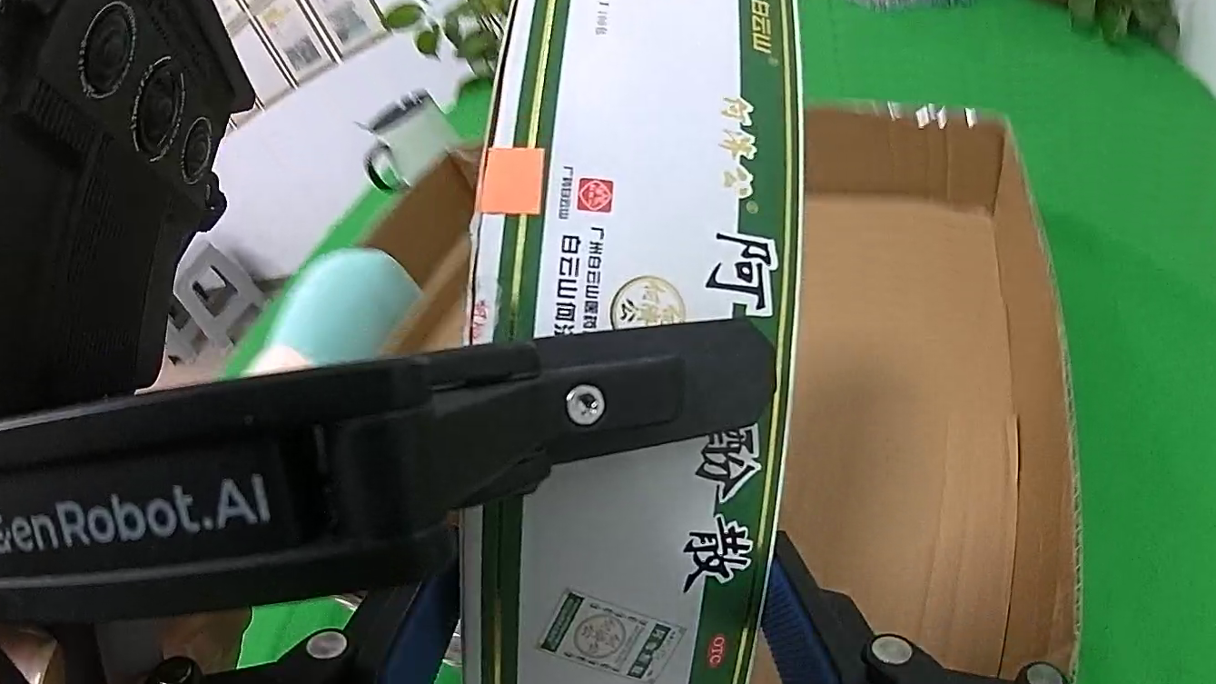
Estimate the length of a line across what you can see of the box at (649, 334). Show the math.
True span ≈ 6.2 cm
Edge pixels: (467, 326), (796, 341)
Span in pixels = √((796 − 467)² + (341 − 326)²) = 329 px
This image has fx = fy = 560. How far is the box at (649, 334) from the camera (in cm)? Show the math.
Depth = focal length × true span ÷ span in pixels = 560 × 6.2 ÷ 329 = 10.6 cm
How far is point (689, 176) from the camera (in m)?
0.097
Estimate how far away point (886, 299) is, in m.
0.269
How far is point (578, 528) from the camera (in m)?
0.098
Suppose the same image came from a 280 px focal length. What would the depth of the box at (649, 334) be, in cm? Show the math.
Depth = focal length × true span ÷ span in pixels = 280 × 6.2 ÷ 329 = 5.3 cm
